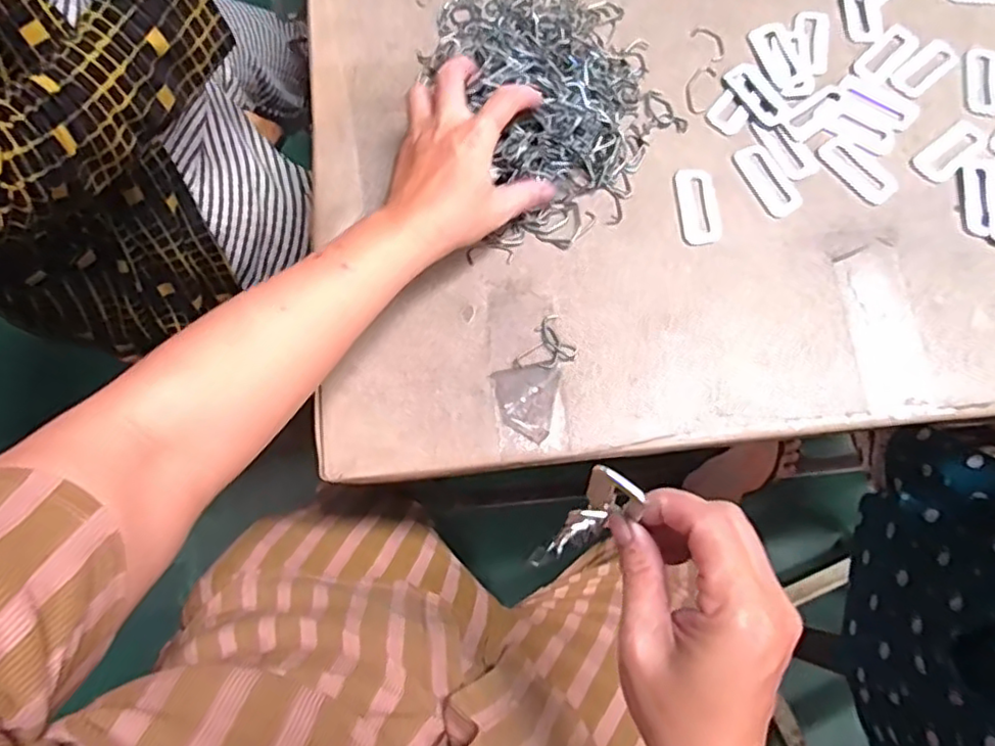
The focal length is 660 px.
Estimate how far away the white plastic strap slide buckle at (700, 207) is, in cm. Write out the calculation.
Edges: (691, 169), (703, 245)
Actual size ≈ 5.7 cm
Apparent size = √((703 - 691)² + (245 - 169)²) = 77 px
Distance from the camera = focal length · actual size / apparent size = 660 · 5.7 / 77 = 48.9 cm
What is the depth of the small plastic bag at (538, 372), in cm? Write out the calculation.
Edges: (552, 315), (513, 431)
Actual size ≈ 8.4 cm
Apparent size = √((552 - 513)² + (431 - 315)²) = 122 px
Distance from the camera = focal length · actual size / apparent size = 660 · 8.4 / 122 = 45.4 cm
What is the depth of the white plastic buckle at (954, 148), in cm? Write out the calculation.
Edges: (921, 177), (978, 127)
Actual size ≈ 5.7 cm
Apparent size = √((978 - 921)² + (177 - 127)²) = 76 px
Distance from the camera = focal length · actual size / apparent size = 660 · 5.7 / 76 = 49.5 cm
